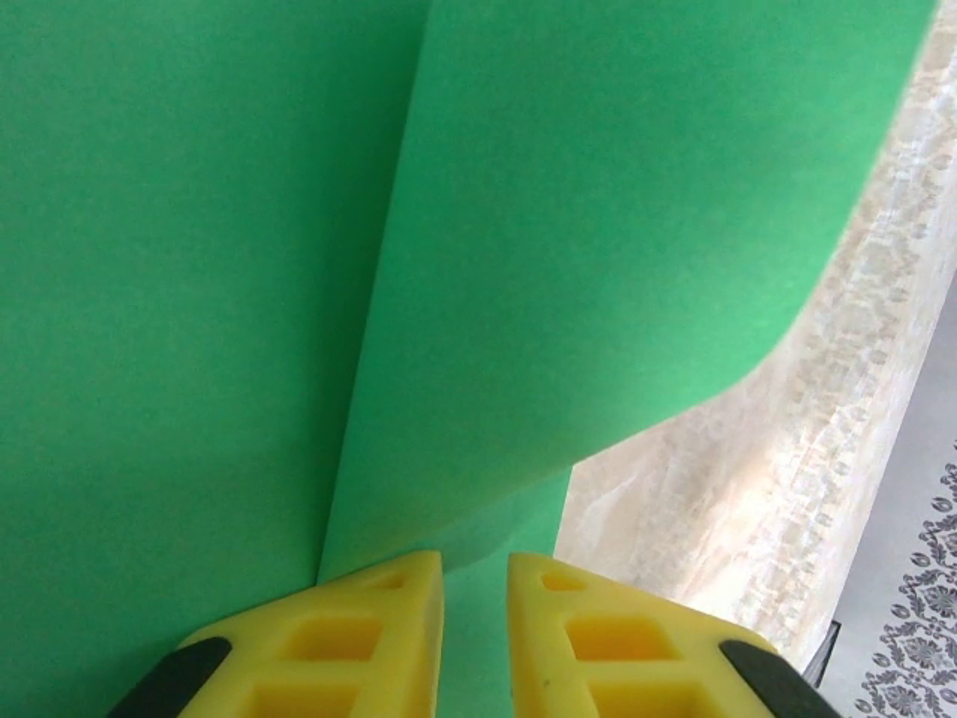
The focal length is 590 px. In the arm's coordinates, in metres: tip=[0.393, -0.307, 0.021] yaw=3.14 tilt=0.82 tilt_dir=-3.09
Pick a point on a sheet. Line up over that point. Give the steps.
Sheet: pixel (180, 299)
Spot straight below the gripper: (471, 577)
Error right in the image ≈ -0.034 m
Error up in the image ≈ 0.053 m
Image right, in the arm's axes = (cos(yaw), sin(yaw)) = (cos(3.14), sin(3.14)) = (-1.000, 0.002)
Image up, in the arm's axes = (-sin(yaw), cos(yaw)) = (-0.002, -1.000)
Move = error right · image right + error up · image up = -0.034 · (-1.000, 0.002) + 0.053 · (-0.002, -1.000) = (0.034, -0.053) m
New position = tip + move = (0.393, -0.307) + (0.034, -0.053) = (0.427, -0.360) m
Length of the move = √(0.034² + (-0.053)²) = 0.063 m
Lined up before the move (within 0.02 m)? 0.063 ≥ 0.02, so no
